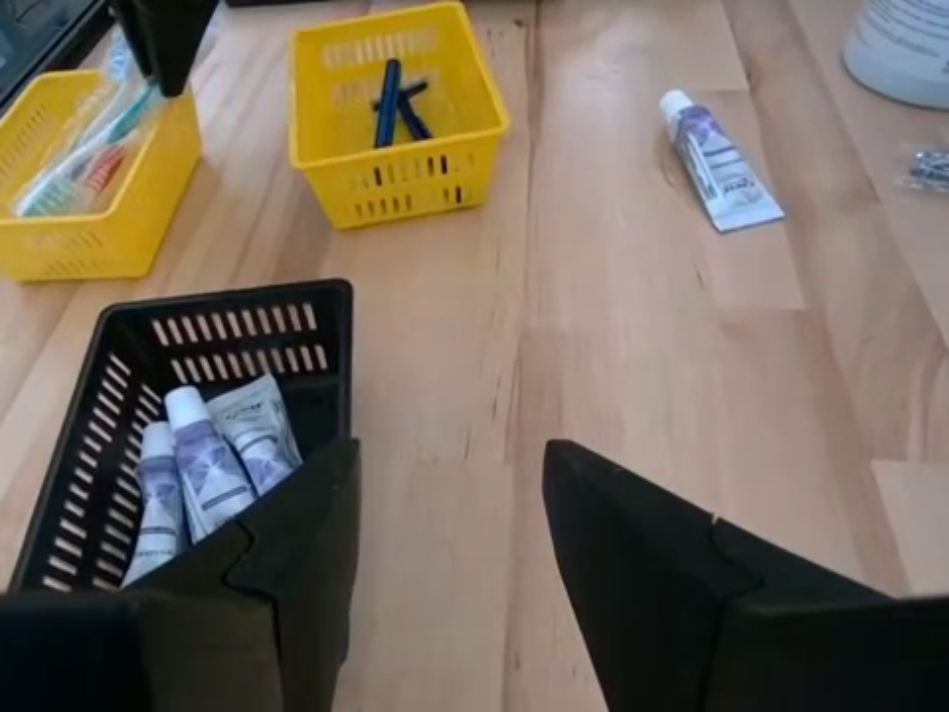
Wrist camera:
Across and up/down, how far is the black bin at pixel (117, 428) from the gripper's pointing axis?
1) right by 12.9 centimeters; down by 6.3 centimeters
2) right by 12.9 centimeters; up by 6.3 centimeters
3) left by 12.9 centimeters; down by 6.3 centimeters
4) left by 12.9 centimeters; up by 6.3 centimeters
3
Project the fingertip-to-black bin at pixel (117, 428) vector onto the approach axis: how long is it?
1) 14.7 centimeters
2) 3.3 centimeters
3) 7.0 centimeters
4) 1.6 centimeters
1
